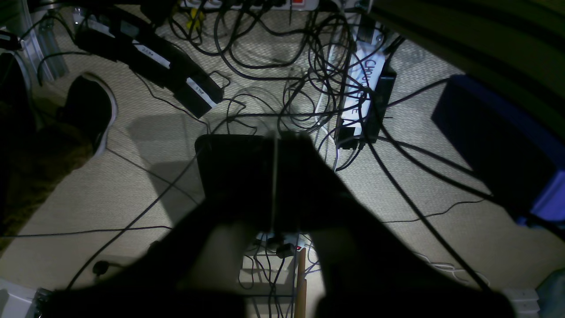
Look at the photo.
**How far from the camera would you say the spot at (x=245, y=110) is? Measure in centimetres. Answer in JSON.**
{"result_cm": 64.5}

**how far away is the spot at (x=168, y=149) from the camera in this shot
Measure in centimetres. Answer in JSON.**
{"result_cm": 68.8}

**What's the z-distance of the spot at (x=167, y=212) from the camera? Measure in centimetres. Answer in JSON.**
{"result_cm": 83.1}

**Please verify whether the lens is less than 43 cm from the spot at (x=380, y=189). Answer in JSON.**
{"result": false}

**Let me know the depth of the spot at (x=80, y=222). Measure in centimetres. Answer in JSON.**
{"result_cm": 90.1}

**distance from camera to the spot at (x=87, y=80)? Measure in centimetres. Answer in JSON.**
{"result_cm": 55.4}

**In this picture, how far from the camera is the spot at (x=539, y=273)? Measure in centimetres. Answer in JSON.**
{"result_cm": 102.3}

